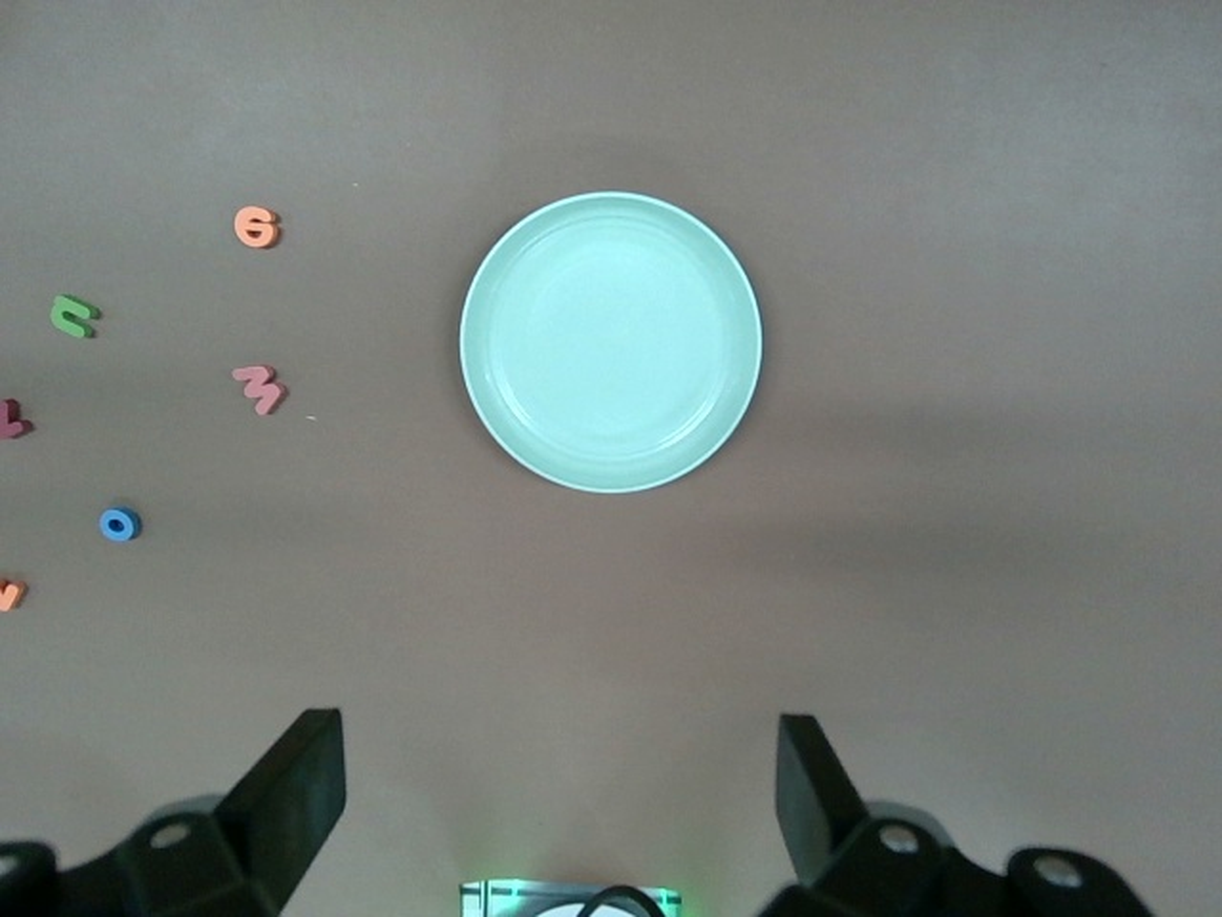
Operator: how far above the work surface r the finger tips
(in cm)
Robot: 37.1 centimetres
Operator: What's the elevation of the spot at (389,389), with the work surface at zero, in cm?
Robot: 0.0 centimetres
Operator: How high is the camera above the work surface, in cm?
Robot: 51.1 centimetres
